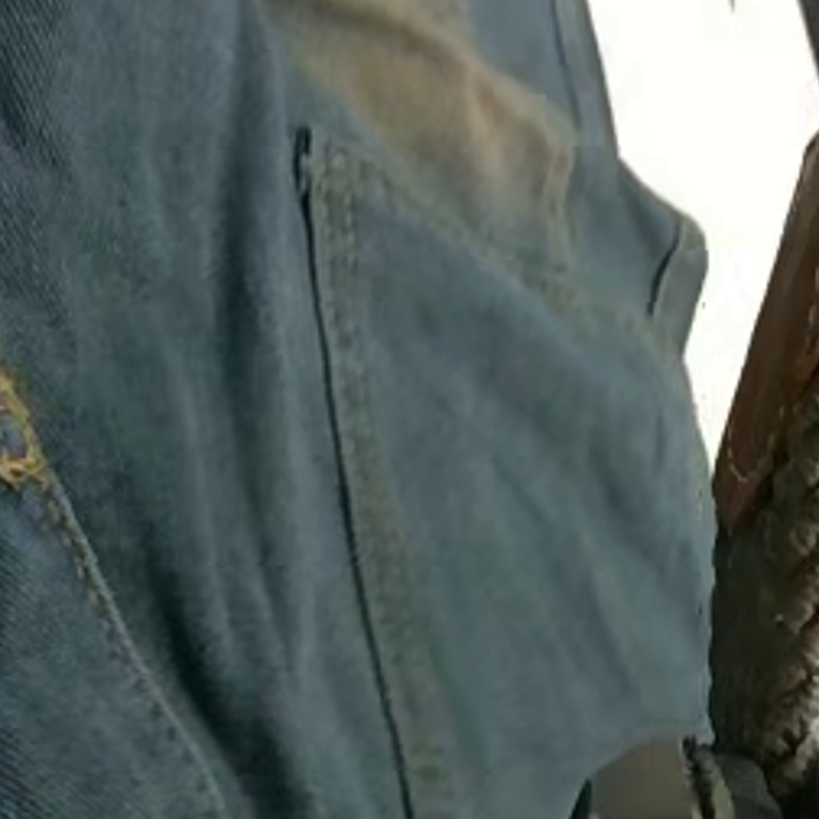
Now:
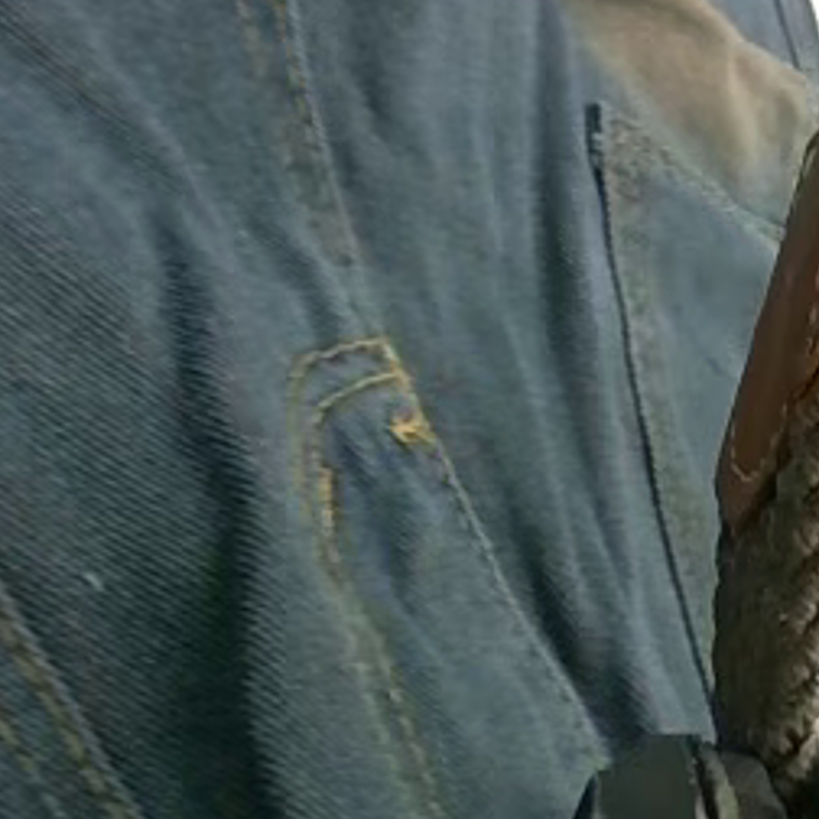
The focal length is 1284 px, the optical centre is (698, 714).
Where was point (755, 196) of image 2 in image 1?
[499, 229]
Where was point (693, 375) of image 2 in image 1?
[413, 413]
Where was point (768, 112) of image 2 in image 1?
[515, 143]
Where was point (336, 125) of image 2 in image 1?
out of view
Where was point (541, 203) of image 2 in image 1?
[225, 227]
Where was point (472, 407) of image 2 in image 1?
[113, 443]
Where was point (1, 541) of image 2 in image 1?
out of view
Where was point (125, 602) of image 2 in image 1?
out of view
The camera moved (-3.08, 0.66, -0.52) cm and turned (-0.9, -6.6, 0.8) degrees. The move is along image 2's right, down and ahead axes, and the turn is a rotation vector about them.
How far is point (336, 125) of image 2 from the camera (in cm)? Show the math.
Match in image 1: out of view, so can't triangulate
Estimated depth ≈ 20.0 cm
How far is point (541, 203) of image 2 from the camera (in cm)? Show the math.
Match in image 1: (225, 227)
Lens distortion: small
With the camera's turn undone = (225, 227) rotated by (0.9, 6.6, -0.8) degrees = (378, 227)
Disparity in x = 378 - 541 = -163 px
Pixels from centre = 378 - 698 = -320 px
Depth = (focal length * move right - pixels from centre * move ahead) / disparity = (1284 * (-3.08) - (-320) * (-0.52)) / (-163) = (-3954.72 - 166.4) / (-163) = -4121.12 / (-163) = 25.3 cm
